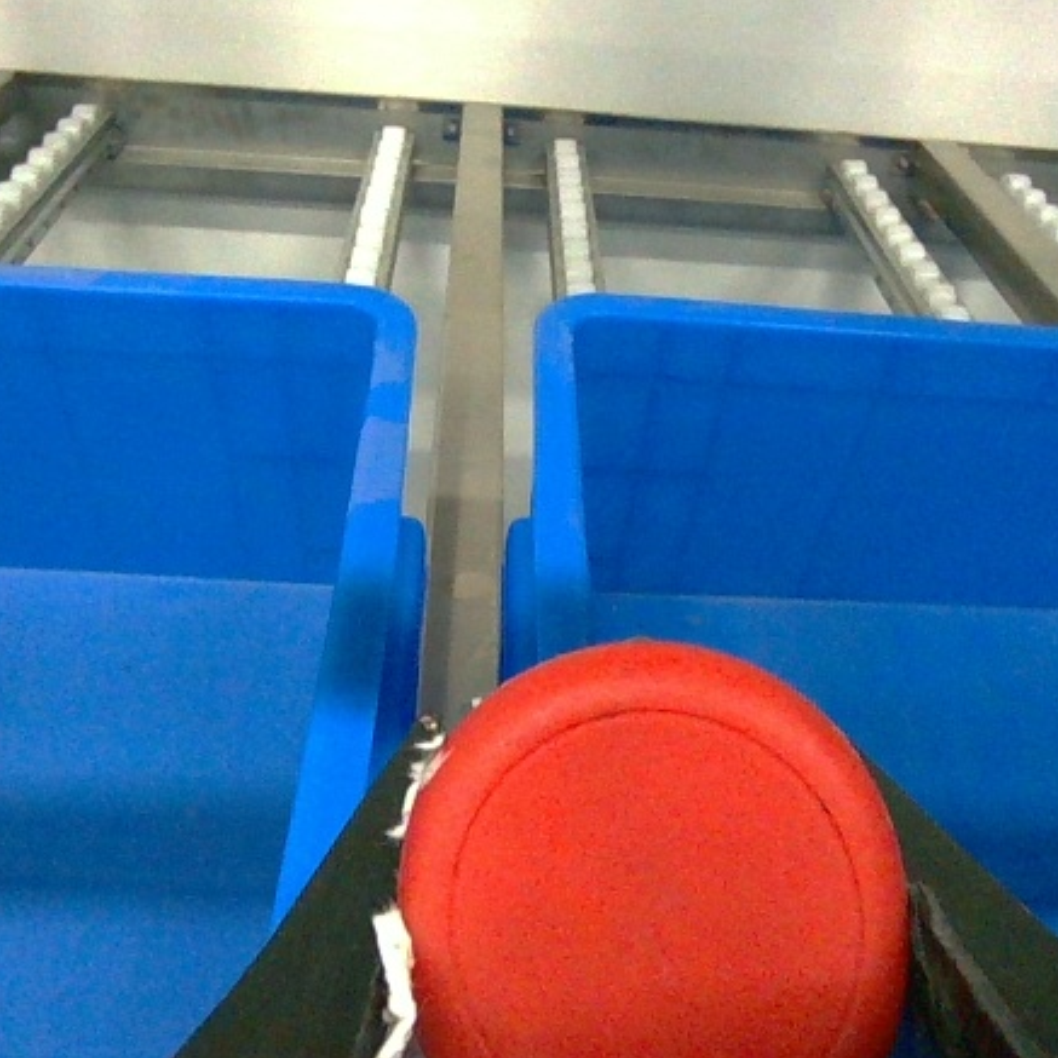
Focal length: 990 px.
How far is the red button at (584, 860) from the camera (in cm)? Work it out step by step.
Actual size ≈ 3.6 cm
Edge pixels: (400, 860), (901, 860)
Size in the image = 901 - 400 = 501 px
Depth = focal length * actual size / size in the image = 990 * 3.6 / 501 = 7.1 cm
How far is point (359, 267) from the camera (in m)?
0.75
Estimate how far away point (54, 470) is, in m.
0.42
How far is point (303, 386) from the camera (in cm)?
38.7
